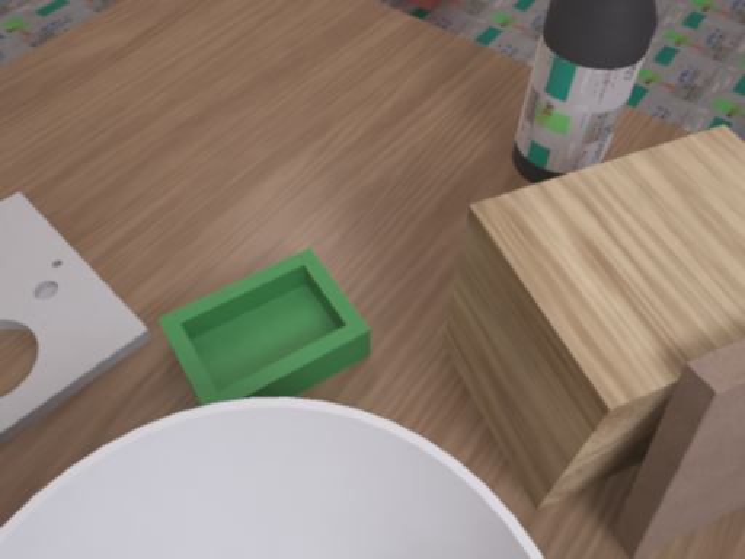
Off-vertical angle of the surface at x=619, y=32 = 27°
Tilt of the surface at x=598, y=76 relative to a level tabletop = 90°
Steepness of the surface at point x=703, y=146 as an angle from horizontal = 0°
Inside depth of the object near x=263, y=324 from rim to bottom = 17 mm
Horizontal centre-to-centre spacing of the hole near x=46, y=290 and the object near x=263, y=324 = 123 mm
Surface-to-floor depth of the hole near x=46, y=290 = 5 mm
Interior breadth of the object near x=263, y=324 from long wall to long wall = 43 mm
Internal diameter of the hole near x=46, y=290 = 12 mm
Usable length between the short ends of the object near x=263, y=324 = 67 mm
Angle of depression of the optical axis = 54°
